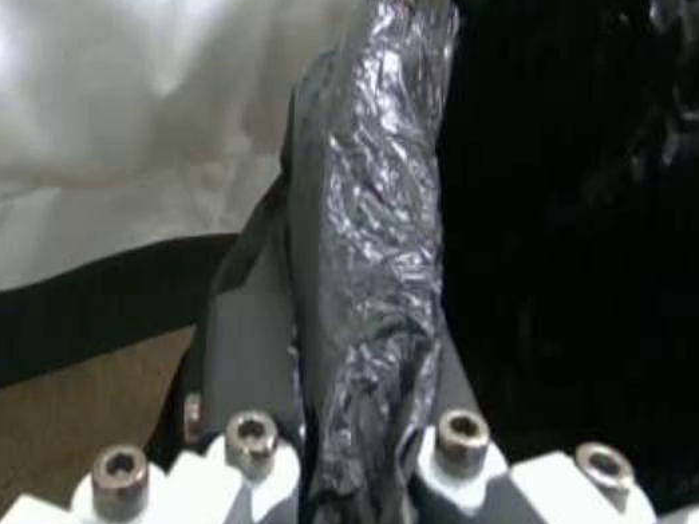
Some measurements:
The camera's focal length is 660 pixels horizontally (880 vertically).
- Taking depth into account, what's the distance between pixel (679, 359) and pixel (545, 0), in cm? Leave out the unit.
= 12.7
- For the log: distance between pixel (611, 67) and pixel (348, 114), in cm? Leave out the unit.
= 11.0
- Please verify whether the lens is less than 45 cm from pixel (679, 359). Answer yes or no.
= Yes.
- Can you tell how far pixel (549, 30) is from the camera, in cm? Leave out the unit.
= 17.0
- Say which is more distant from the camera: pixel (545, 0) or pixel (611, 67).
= pixel (611, 67)
